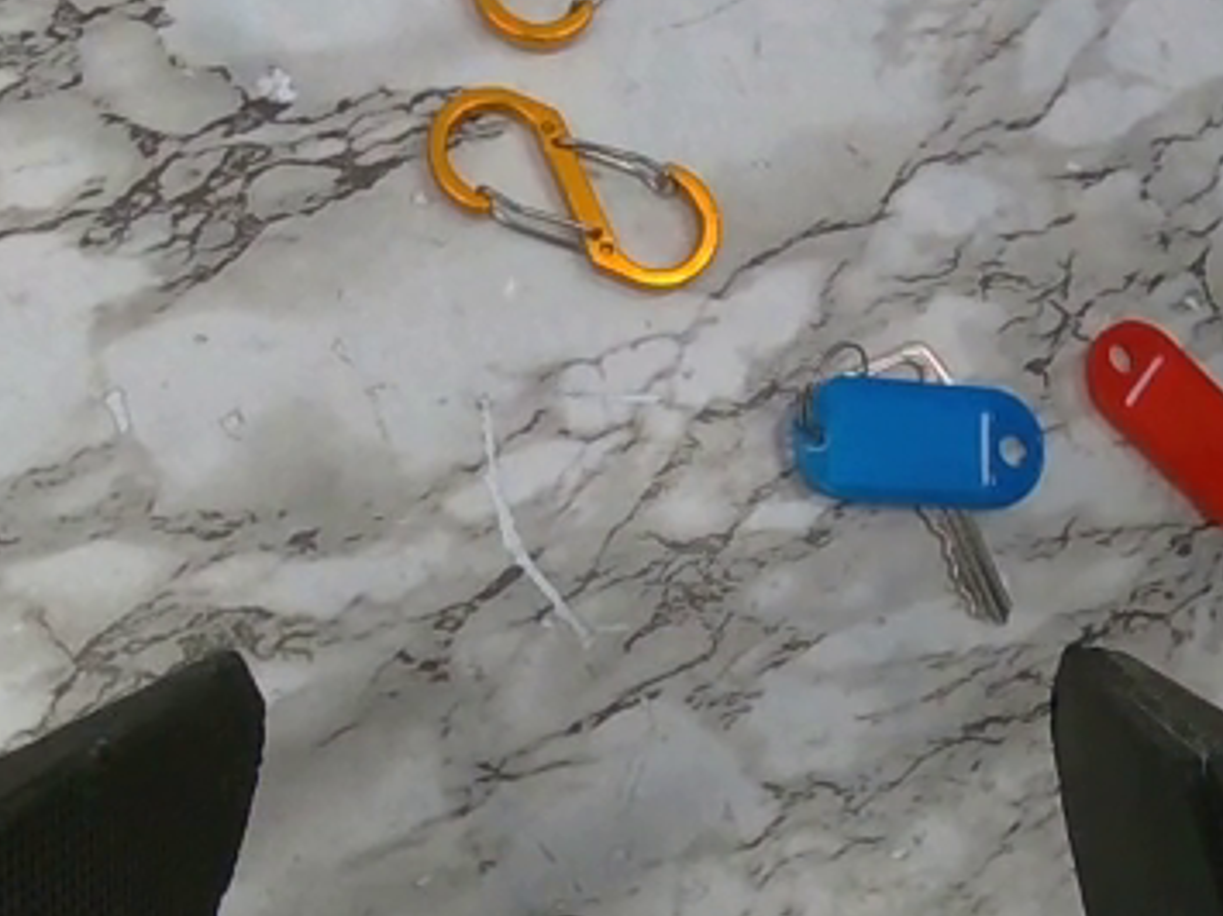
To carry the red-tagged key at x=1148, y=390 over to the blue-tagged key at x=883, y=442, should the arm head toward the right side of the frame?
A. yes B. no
B
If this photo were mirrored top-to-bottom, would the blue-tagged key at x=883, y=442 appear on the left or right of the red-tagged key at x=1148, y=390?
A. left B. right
A
